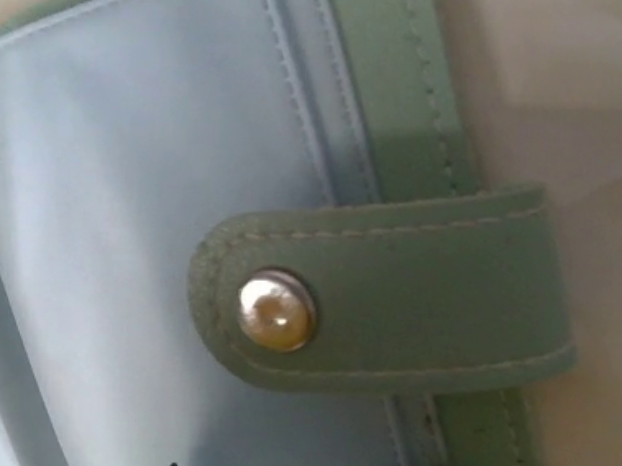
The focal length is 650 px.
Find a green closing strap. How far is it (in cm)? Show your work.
Position in the image: (437, 294)
Edges: (196, 320), (560, 282)
Apparent size = √((560 - 196)² + (320 - 282)²) = 366 px
Actual size ≈ 4.1 cm
Depth = focal length · actual size / apparent size = 650 · 4.1 / 366 = 7.3 cm
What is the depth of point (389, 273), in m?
0.070
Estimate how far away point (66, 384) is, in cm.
10.5
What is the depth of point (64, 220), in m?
0.096
